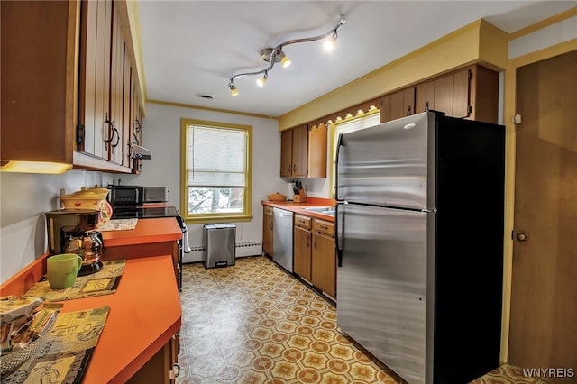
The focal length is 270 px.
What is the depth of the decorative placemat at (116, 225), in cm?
202.0
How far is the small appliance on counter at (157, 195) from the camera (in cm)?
382.6
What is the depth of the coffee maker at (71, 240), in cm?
134.2
